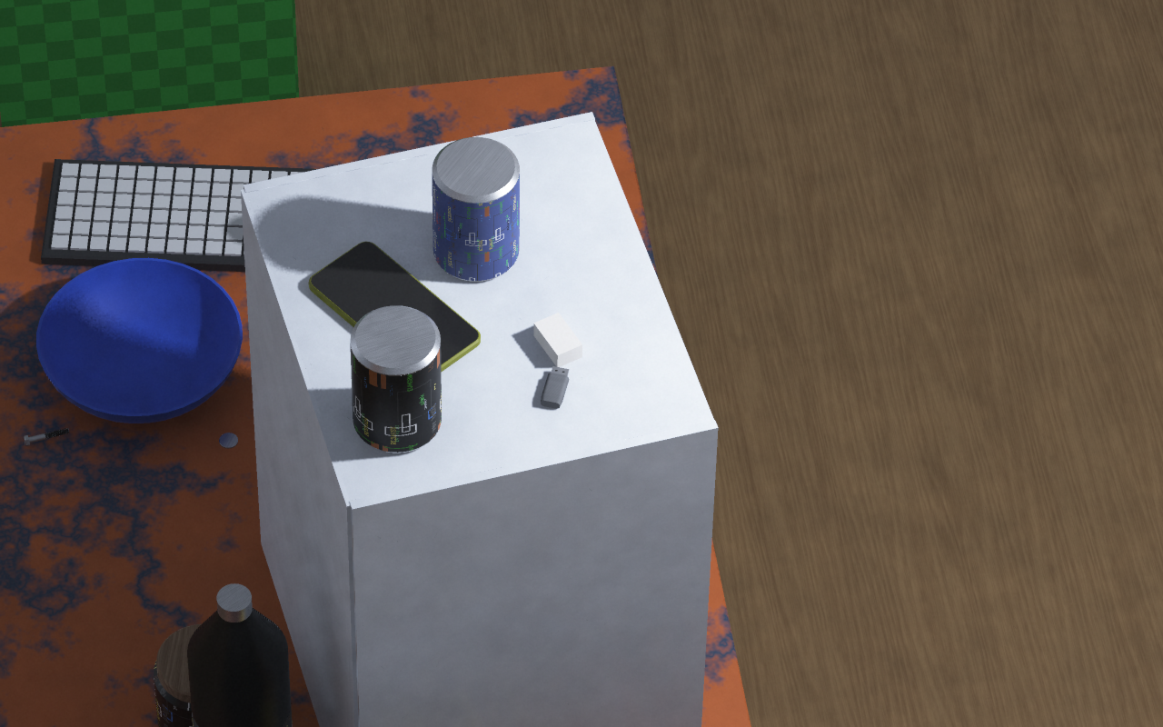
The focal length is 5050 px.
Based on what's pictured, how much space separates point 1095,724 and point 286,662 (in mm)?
1452

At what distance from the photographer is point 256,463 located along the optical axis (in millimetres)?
4673

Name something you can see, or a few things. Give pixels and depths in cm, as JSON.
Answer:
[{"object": "bowl", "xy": [139, 340], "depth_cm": 491.9}, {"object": "block", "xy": [558, 340], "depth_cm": 425.4}]

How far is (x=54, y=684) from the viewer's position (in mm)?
4661

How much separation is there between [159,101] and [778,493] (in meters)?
0.86

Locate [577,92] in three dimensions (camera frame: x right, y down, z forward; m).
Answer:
(-0.004, -0.276, 5.141)

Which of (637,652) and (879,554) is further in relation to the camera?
(879,554)

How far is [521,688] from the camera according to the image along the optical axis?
4.42m

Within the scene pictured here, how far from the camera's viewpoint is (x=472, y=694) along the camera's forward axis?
4.41 meters

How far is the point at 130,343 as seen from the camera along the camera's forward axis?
193.58 inches

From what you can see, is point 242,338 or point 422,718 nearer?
point 422,718

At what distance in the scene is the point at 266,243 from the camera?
4.34m

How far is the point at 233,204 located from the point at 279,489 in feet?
1.77

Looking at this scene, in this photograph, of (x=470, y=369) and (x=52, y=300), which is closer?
(x=470, y=369)

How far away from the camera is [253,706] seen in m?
4.39

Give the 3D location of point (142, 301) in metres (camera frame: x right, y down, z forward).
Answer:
(-0.429, -0.061, 4.932)

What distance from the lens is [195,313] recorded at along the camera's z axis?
16.146 ft

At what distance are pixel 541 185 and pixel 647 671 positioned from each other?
0.44 meters
